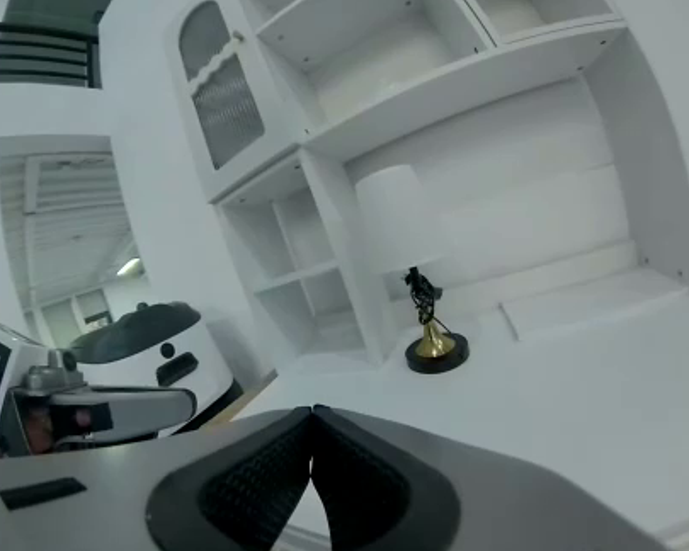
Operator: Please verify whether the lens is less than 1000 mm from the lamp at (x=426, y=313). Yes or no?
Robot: yes
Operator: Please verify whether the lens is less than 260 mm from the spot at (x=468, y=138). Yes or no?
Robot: no
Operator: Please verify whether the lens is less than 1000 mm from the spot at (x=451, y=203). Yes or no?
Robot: yes
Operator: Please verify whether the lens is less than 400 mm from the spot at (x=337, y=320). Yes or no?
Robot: no
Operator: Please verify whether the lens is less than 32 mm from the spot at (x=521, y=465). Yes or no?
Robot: no
